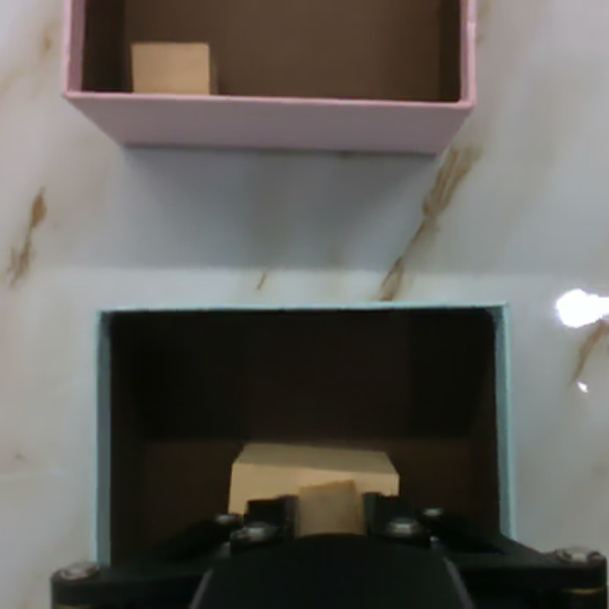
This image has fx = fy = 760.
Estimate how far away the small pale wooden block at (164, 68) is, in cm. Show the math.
Actual size ≈ 3.2 cm
Opposite edges: (132, 68), (213, 68)
Apparent size = 213 − 132 = 81 px
Depth = focal length × actual size ÷ apparent size = 760 × 3.2 ÷ 81 = 30.0 cm
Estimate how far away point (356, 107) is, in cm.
27.1
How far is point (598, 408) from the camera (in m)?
0.34
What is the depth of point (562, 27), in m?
0.34
